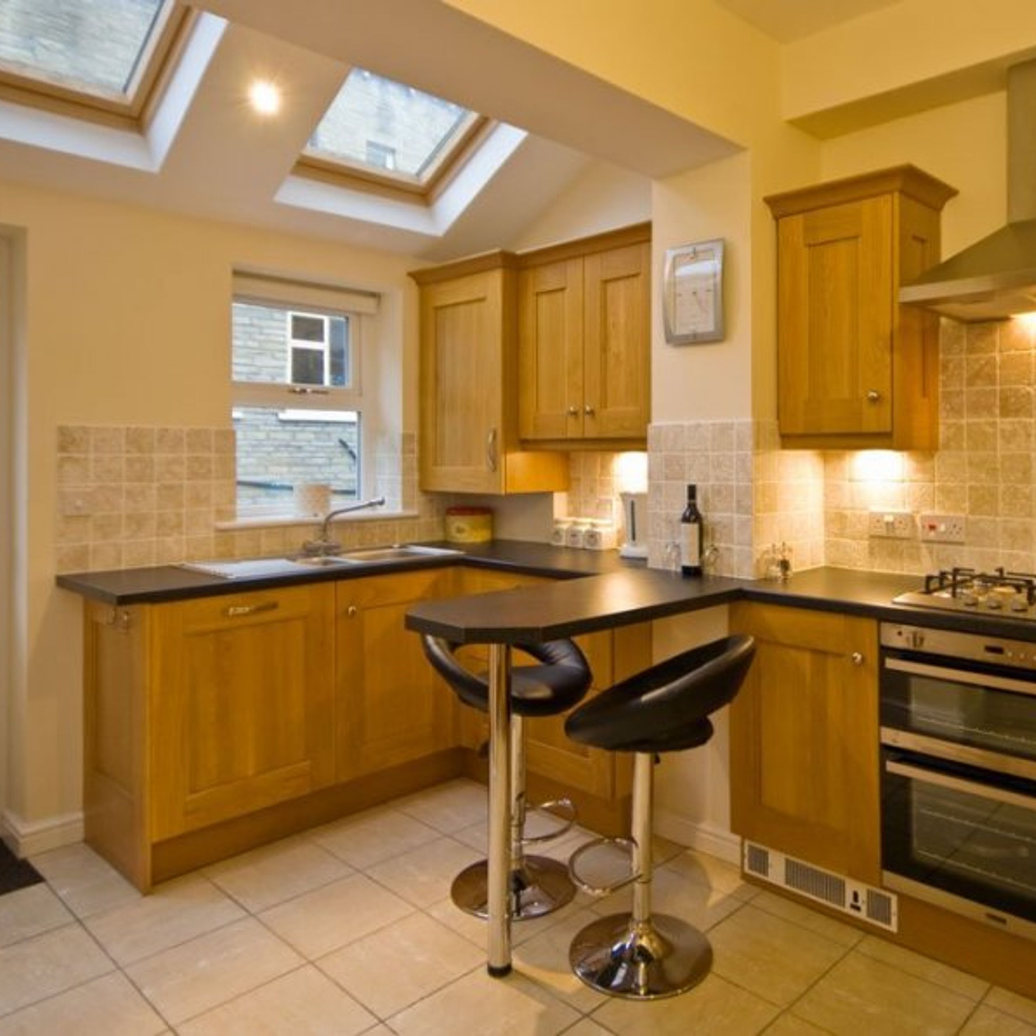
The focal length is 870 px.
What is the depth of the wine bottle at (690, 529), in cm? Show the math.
Edge pixels: (691, 483), (691, 576)
True size ≈ 31.2 cm
Apparent size = 576 - 483 = 93 px
Distance from the camera = focal length × true size / apparent size = 870 × 31.2 / 93 = 291.9 cm
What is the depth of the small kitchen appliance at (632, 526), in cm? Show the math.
Edge pixels: (633, 491), (633, 560)
True size ≈ 27.3 cm
Apparent size = 560 - 491 = 69 px
Distance from the camera = focal length × true size / apparent size = 870 × 27.3 / 69 = 344.2 cm
